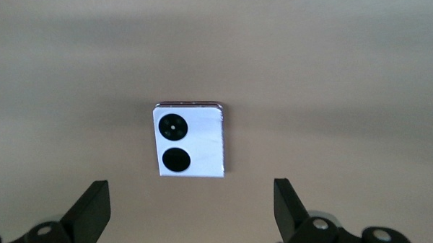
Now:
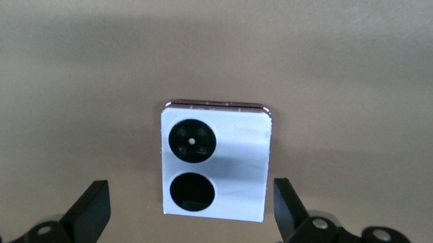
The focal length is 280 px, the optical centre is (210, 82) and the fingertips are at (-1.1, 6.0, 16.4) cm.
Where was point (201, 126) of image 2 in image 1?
[178, 117]
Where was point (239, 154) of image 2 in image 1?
[203, 134]
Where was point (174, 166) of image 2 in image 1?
[163, 143]
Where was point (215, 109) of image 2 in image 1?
[186, 106]
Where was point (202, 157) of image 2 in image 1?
[180, 137]
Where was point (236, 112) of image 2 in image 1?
[198, 108]
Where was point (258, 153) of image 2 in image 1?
[214, 132]
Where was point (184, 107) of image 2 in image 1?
[166, 106]
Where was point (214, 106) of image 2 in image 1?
[185, 104]
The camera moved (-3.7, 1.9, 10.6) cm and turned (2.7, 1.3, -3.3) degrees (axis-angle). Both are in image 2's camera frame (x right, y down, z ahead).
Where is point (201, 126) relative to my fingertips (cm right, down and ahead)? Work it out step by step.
Match in image 1: (178, 117)
Lens distortion: small
Corrected for the turn = (178, 117) rotated by (-2.7, -1.3, 3.3) degrees = (169, 128)
Disparity in x = 169 − 201 = -32 px
Pixels from centre = 169 − 210 = -41 px
Depth = (focal length × move right − pixels from centre × move ahead) / disparity = (280 × (-3.7) − (-41) × 10.6) / (-32) = (-1036 − (-434.6)) / (-32) = -601.4 / (-32) = 18.8 cm
Right of the camera = (x − centre x) × depth / focal length = (201 − 210) × 18.8 / 280 = -0.6 cm
Down from the camera = (y − centre y) × depth / focal length = (126 − 82) × 18.8 / 280 = 3.0 cm
Offset = (right, down, depth) − fingertips = (-0.6, 3.0, 18.8) − (-1.1, 6.0, 16.4) = (0.5, -3.0, 2.4) cm
If I closed now, would that point be between the fingertips? no
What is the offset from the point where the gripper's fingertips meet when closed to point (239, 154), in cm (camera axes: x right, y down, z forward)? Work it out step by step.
Match in image 1: (203, 134)
Lens distortion: small
Corrected for the turn = (203, 134) rotated by (-2.7, -1.3, 3.3) degrees = (193, 147)
Disparity in x = 193 − 239 = -46 px
Pixels from centre = 193 − 210 = -17 px
Depth = (focal length × move right − pixels from centre × move ahead) / disparity = (280 × (-3.7) − (-17) × 10.6) / (-46) = (-1036 − (-180.2)) / (-46) = -855.8 / (-46) = 18.6 cm
Right of the camera = (x − centre x) × depth / focal length = (239 − 210) × 18.6 / 280 = 1.9 cm
Down from the camera = (y − centre y) × depth / focal length = (154 − 82) × 18.6 / 280 = 4.8 cm
Offset = (right, down, depth) − fingertips = (1.9, 4.8, 18.6) − (-1.1, 6.0, 16.4) = (3.0, -1.2, 2.2) cm
If I closed now, would that point be between the fingertips? no
